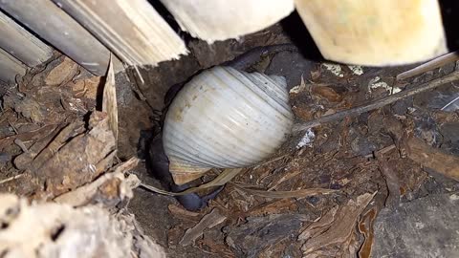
[request] Give me the width of the seashell, please. [cm]
[reply] 7.2
[request] Can u tell how long the wood debris located at 337,225 is
[cm]
[reply] 5.1
[request] Calculate the distance from the dried leaf located at 208,184 to the seashell located at 225,121. [cm]
[reply] 5.4
